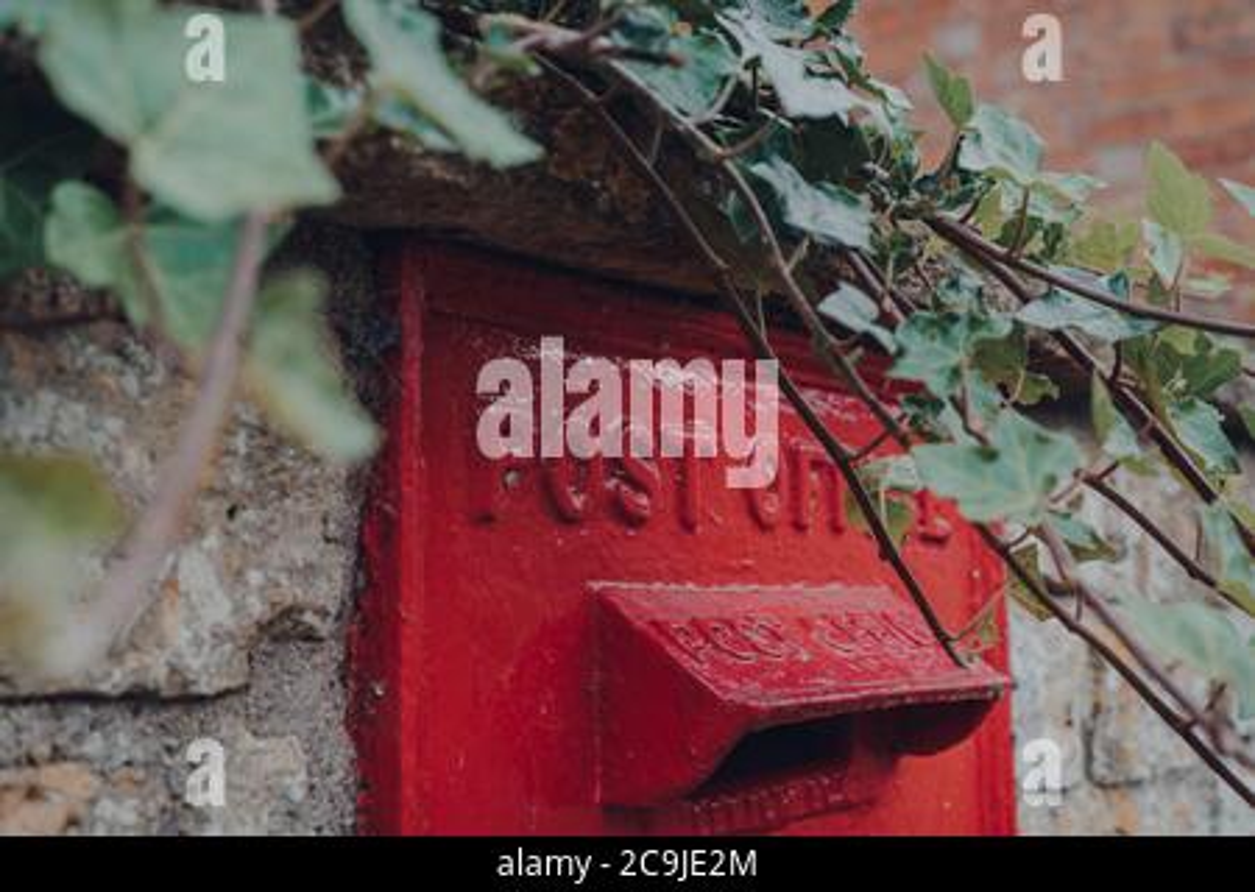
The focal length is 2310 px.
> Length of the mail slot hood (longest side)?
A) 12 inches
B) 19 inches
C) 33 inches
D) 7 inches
D
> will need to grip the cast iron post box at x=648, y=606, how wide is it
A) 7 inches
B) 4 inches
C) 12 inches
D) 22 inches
C
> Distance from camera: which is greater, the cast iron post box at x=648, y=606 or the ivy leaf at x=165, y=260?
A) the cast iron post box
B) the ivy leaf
A
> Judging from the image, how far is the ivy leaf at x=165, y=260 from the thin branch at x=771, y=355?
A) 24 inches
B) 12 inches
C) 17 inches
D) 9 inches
B
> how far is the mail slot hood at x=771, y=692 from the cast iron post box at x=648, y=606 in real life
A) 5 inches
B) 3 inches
B
